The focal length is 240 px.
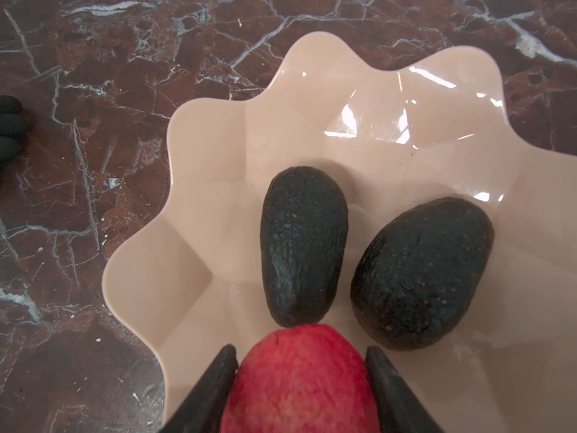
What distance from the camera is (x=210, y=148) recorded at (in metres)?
0.164

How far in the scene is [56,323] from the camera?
7.85 inches

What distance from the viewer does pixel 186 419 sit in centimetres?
6.2

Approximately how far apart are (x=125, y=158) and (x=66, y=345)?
0.495ft

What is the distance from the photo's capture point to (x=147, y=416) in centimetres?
17.1

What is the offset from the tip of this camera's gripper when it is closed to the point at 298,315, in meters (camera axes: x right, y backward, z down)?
(0.003, -0.040, 0.000)

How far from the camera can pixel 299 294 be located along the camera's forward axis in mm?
131

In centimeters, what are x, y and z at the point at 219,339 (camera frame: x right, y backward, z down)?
(-4.1, -14.6, 6.9)

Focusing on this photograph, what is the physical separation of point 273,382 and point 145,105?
0.893 feet

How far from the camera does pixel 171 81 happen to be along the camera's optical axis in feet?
0.843

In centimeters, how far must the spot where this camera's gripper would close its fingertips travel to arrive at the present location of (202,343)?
7.1

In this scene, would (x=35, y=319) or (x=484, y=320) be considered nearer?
(x=484, y=320)

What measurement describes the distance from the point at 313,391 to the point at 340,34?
284mm

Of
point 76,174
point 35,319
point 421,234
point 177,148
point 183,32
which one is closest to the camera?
point 421,234

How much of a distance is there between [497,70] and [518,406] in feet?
0.530

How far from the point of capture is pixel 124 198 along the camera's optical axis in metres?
0.224

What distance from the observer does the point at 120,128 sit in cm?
24.8

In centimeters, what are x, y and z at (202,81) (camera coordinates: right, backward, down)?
(-8.7, -25.2, -12.9)

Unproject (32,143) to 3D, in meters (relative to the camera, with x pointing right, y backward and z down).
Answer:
(-0.259, -0.258, -0.069)

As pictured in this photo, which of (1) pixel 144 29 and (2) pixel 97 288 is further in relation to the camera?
(1) pixel 144 29

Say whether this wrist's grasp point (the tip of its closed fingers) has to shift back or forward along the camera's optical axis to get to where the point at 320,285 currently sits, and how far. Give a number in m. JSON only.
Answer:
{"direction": "forward", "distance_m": 0.038}

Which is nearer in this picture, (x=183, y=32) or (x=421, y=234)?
(x=421, y=234)

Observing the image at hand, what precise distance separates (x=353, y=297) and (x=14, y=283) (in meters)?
0.280

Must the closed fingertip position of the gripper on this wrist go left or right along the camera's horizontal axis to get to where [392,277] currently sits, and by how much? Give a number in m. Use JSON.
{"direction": "right", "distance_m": 0.049}

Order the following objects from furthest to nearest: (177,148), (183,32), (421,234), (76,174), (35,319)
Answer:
(183,32) > (76,174) > (35,319) > (177,148) > (421,234)

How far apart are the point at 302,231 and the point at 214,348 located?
0.268ft

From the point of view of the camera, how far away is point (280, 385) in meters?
0.076
